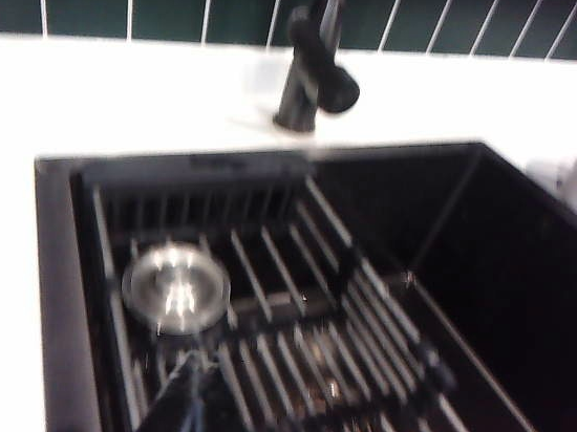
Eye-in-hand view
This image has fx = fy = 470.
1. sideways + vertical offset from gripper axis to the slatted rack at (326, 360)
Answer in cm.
right: 6.7; down: 22.1
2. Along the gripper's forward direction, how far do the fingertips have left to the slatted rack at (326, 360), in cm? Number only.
19.3
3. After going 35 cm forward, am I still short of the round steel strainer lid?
No
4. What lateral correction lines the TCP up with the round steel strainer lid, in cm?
left: 5.2
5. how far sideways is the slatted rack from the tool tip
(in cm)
right: 6.7
